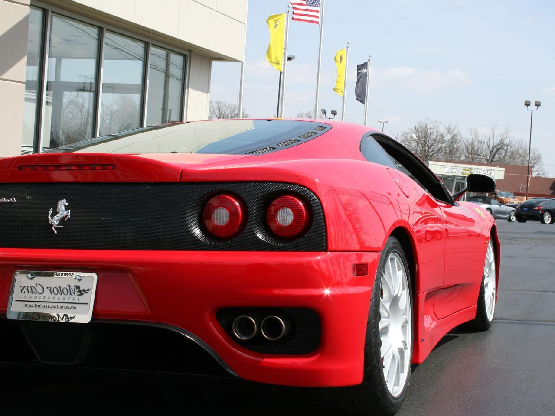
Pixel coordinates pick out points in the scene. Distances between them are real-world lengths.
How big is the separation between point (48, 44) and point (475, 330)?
26.7ft

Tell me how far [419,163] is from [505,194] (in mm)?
52492

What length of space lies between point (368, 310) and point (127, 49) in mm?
10701

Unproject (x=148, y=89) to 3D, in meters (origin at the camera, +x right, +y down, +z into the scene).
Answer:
(-2.44, -2.23, 12.91)

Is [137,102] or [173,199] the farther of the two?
[137,102]

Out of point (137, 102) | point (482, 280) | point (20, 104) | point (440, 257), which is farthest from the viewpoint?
point (137, 102)

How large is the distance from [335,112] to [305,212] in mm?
50449

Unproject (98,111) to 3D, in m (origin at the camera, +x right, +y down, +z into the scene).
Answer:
(-3.05, -1.64, 11.66)

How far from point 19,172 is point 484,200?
37840 mm

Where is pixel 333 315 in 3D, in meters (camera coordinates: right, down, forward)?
(0.19, 0.36, 2.29)

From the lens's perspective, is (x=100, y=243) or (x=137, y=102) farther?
(x=137, y=102)

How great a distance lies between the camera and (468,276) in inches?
164

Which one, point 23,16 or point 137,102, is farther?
point 137,102

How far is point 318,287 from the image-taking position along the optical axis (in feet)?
7.38

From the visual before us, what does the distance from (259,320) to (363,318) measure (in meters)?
0.37

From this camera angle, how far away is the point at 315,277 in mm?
2242

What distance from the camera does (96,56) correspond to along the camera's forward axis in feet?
37.8

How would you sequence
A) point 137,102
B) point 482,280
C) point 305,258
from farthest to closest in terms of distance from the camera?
point 137,102 > point 482,280 > point 305,258

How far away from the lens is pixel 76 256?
236 centimetres

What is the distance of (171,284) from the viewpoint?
2.28 metres

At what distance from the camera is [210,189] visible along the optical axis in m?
2.38

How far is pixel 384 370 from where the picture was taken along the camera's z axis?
275 cm

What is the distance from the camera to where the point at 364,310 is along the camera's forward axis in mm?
2418
